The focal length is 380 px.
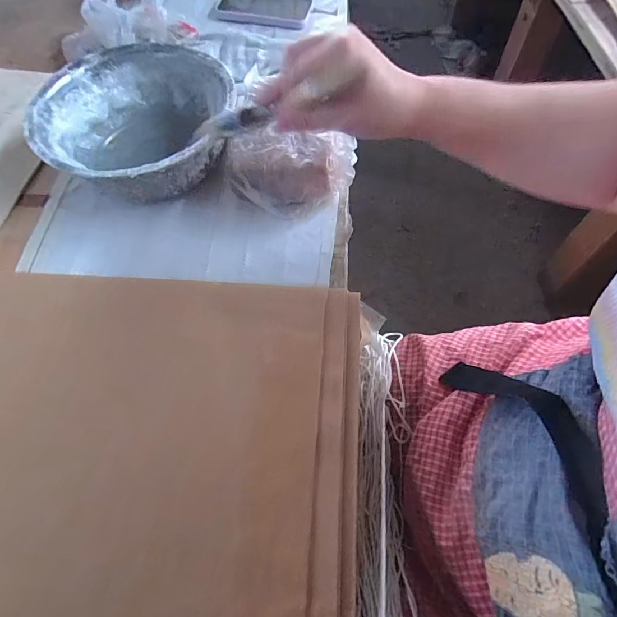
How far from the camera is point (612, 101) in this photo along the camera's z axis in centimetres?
29.3

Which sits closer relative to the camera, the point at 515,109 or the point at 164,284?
the point at 515,109

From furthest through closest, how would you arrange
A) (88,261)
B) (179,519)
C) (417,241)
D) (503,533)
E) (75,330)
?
1. (417,241)
2. (88,261)
3. (75,330)
4. (179,519)
5. (503,533)

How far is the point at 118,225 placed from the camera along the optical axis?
17.24 inches

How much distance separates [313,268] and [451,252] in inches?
38.01

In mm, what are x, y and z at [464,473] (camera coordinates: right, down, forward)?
(133, 140, 321)

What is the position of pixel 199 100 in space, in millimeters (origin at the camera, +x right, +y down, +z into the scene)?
(-141, -270, 492)

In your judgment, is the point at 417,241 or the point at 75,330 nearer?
the point at 75,330

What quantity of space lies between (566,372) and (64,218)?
1.748ft

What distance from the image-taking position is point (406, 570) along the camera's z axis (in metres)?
0.358

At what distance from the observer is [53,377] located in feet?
1.111

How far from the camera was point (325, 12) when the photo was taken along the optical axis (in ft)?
2.070

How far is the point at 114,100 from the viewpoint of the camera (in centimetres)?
48.5

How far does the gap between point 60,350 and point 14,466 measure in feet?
0.329

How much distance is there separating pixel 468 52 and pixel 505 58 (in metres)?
0.522

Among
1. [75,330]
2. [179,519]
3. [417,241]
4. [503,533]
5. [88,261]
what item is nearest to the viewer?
[503,533]

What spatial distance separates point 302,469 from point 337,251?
0.221m

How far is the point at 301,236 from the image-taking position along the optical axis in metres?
0.421

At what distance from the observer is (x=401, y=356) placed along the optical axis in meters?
0.451

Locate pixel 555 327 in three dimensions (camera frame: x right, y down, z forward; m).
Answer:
(0.248, 0.019, 0.380)

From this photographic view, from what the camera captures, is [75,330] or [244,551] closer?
[244,551]

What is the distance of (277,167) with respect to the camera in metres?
0.395

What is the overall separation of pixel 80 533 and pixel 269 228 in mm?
320
